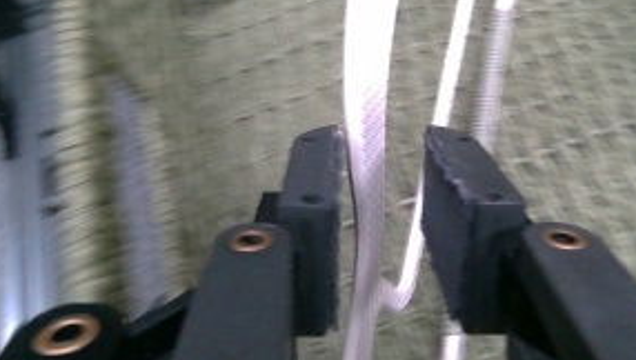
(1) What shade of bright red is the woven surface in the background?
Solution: The woven surface is a dull green, not bright red.
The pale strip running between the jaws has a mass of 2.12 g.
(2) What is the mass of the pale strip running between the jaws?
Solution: The pale strip has a mass of 2.12 g.
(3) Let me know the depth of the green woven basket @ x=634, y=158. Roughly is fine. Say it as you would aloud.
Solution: one hundred ninety-four millimetres
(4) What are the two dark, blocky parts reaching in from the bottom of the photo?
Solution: Gripper fingers
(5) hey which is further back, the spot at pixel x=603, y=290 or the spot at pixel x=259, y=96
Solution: the spot at pixel x=259, y=96
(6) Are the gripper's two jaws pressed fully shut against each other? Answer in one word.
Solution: No
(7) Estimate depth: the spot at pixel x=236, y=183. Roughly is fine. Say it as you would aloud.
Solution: two hundred twenty-four millimetres
